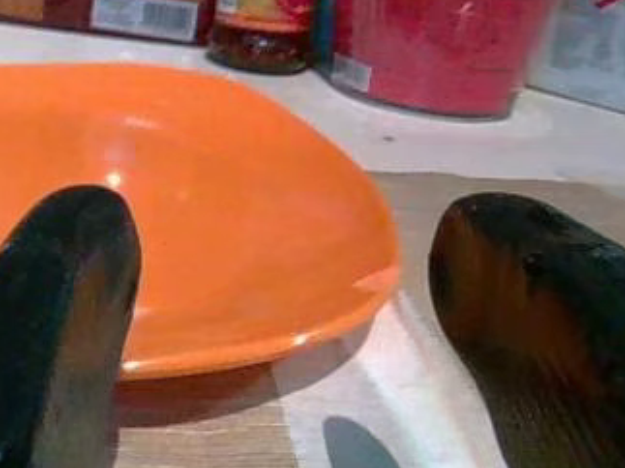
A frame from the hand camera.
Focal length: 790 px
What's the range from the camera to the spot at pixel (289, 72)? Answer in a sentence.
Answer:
Relative to the camera, the spot at pixel (289, 72) sits at a depth of 43.2 cm.
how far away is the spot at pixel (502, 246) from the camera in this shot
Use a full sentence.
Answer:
The distance from the camera to the spot at pixel (502, 246) comes out to 8.8 cm.
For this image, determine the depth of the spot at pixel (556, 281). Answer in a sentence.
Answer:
Along the camera's viewing axis, the spot at pixel (556, 281) is 8.0 cm out.
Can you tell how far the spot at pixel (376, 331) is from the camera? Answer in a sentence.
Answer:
Along the camera's viewing axis, the spot at pixel (376, 331) is 19.2 cm out.
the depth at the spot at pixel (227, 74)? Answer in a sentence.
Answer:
Relative to the camera, the spot at pixel (227, 74) sits at a depth of 41.9 cm.
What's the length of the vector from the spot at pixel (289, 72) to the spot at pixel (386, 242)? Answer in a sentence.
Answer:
The straight-line distance between the spot at pixel (289, 72) and the spot at pixel (386, 242) is 25.0 cm.
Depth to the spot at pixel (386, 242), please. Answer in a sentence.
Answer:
The distance between the lens and the spot at pixel (386, 242) is 20.2 cm.
